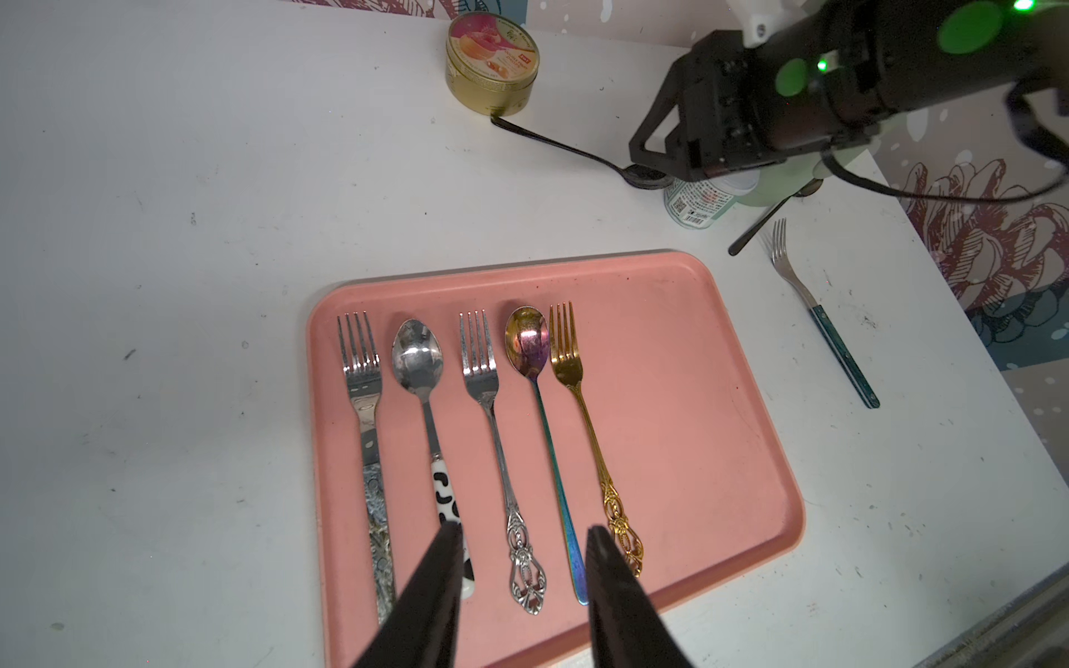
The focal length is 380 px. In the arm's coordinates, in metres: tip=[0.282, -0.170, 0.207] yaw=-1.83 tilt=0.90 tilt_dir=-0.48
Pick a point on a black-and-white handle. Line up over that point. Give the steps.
Black-and-white handle: pixel (446, 497)
Going straight down, the gripper lands at: (457, 511)
Error right in the picture ≈ -0.009 m
Error up in the picture ≈ 0.009 m
Picture right, in the arm's axes = (cos(yaw), sin(yaw)) = (cos(-1.83), sin(-1.83)) = (-0.256, -0.967)
Picture up, in the arm's axes = (-sin(yaw), cos(yaw)) = (0.967, -0.256)
Move = error right * picture right + error up * picture up = -0.009 * (-0.256, -0.967) + 0.009 * (0.967, -0.256) = (0.011, 0.006) m
Target = tip + move = (0.282, -0.170) + (0.011, 0.006) = (0.293, -0.164) m
Length of the move = sqrt(0.011^2 + 0.006^2) = 0.013 m
Lined up before the move (within 0.02 m)? 0.013 < 0.02, so yes
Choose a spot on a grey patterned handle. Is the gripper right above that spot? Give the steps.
Grey patterned handle: pixel (362, 380)
Going straight down, the gripper lands at: (457, 511)
Error right in the picture ≈ -0.076 m
Error up in the picture ≈ 0.084 m
Picture right, in the arm's axes = (cos(yaw), sin(yaw)) = (cos(-1.83), sin(-1.83)) = (-0.256, -0.967)
Picture up, in the arm's axes = (-sin(yaw), cos(yaw)) = (0.967, -0.256)
Move = error right * picture right + error up * picture up = -0.076 * (-0.256, -0.967) + 0.084 * (0.967, -0.256) = (0.101, 0.052) m
Target = tip + move = (0.282, -0.170) + (0.101, 0.052) = (0.383, -0.118) m
Length of the move = sqrt(0.101^2 + 0.052^2) = 0.114 m
Lined up (within 0.02 m)? 0.114 >= 0.02, so no
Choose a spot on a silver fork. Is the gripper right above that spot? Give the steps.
Silver fork: pixel (479, 369)
Going straight down, the gripper lands at: (457, 511)
Error right in the picture ≈ 0.011 m
Error up in the picture ≈ 0.099 m
Picture right, in the arm's axes = (cos(yaw), sin(yaw)) = (cos(-1.83), sin(-1.83)) = (-0.256, -0.967)
Picture up, in the arm's axes = (-sin(yaw), cos(yaw)) = (0.967, -0.256)
Move = error right * picture right + error up * picture up = 0.011 * (-0.256, -0.967) + 0.099 * (0.967, -0.256) = (0.093, -0.036) m
Target = tip + move = (0.282, -0.170) + (0.093, -0.036) = (0.375, -0.206) m
Length of the move = sqrt(0.093^2 + (-0.036)^2) = 0.100 m
Lined up (within 0.02 m)? 0.100 >= 0.02, so no
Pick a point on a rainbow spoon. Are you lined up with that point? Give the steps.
Rainbow spoon: pixel (528, 340)
Going straight down, the gripper lands at: (457, 511)
Error right in the picture ≈ 0.047 m
Error up in the picture ≈ 0.119 m
Picture right, in the arm's axes = (cos(yaw), sin(yaw)) = (cos(-1.83), sin(-1.83)) = (-0.256, -0.967)
Picture up, in the arm's axes = (-sin(yaw), cos(yaw)) = (0.967, -0.256)
Move = error right * picture right + error up * picture up = 0.047 * (-0.256, -0.967) + 0.119 * (0.967, -0.256) = (0.103, -0.076) m
Target = tip + move = (0.282, -0.170) + (0.103, -0.076) = (0.385, -0.246) m
Length of the move = sqrt(0.103^2 + (-0.076)^2) = 0.128 m
Lined up (within 0.02 m)? 0.128 >= 0.02, so no
